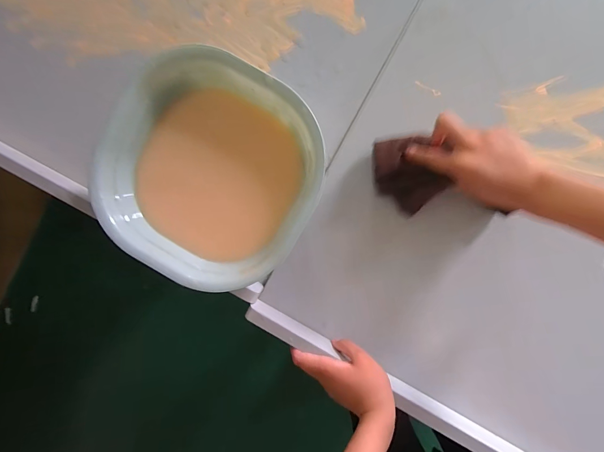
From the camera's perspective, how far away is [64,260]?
141.8 centimetres

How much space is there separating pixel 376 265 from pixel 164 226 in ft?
0.871

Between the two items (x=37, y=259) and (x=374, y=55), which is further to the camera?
(x=37, y=259)

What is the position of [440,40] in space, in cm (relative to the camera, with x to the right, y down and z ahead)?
(16.9, -22.6, 39.5)

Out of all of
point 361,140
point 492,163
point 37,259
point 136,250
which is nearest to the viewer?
point 492,163

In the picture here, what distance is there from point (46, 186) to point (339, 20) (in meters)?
0.418

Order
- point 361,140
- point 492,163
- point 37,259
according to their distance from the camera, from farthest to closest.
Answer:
point 37,259 > point 361,140 > point 492,163

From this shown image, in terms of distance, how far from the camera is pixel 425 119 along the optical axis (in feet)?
1.297

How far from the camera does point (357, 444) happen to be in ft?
1.032

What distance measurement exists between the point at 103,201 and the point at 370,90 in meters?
0.341

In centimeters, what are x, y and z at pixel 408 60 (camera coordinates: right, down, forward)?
(13.0, -20.4, 39.8)

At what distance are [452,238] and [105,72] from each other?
1.622ft

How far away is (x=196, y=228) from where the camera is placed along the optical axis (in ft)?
1.282

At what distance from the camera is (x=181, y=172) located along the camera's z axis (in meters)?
0.386

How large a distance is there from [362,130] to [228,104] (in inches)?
6.45

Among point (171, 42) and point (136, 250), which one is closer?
point (136, 250)

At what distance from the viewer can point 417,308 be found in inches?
16.61

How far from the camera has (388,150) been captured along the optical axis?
0.376 meters

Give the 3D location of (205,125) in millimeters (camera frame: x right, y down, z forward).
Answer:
(-112, -118, 378)

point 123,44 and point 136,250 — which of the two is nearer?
point 136,250

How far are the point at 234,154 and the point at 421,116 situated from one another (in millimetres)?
231

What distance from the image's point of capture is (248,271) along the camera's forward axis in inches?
14.67

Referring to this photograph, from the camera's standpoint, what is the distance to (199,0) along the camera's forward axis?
0.412 metres
